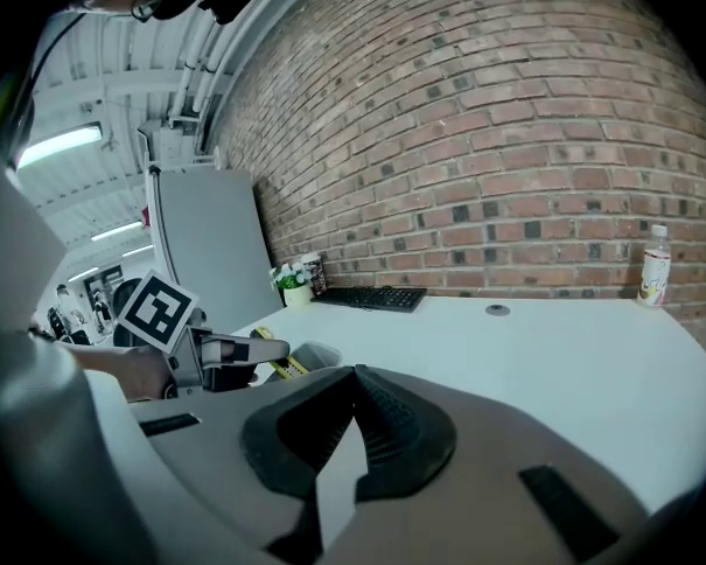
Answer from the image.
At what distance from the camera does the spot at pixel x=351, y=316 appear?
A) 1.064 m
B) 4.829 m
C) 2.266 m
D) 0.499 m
D

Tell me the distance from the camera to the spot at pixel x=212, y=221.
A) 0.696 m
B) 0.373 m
A

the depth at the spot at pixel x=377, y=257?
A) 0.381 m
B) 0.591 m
B

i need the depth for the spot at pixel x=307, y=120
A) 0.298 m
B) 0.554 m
B

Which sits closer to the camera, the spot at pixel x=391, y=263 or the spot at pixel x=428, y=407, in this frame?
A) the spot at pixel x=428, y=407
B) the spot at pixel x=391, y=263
A

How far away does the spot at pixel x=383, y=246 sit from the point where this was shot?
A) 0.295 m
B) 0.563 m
B

